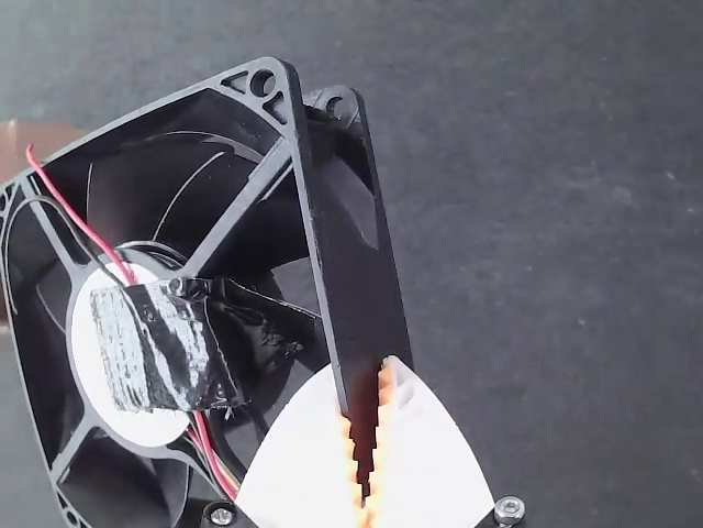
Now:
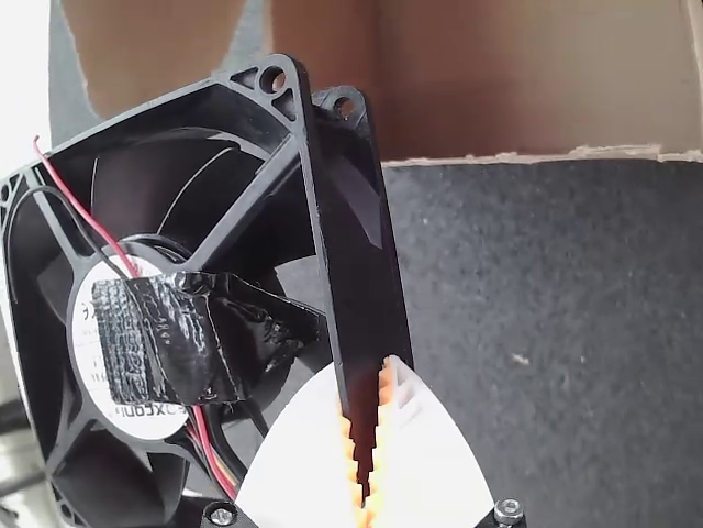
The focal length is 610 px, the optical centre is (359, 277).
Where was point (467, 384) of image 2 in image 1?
[31, 451]
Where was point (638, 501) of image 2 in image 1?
out of view
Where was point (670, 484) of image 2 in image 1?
out of view
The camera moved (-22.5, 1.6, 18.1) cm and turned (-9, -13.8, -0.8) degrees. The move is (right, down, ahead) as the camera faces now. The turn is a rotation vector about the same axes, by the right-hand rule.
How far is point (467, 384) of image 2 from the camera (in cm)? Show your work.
Match in image 1: (31, 451)
Lens distortion: too large to triangulate
Estimated depth ≈ 30.9 cm
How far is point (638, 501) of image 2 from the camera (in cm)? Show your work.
Match in image 1: out of view, so can't triangulate
Estimated depth ≈ 26.4 cm
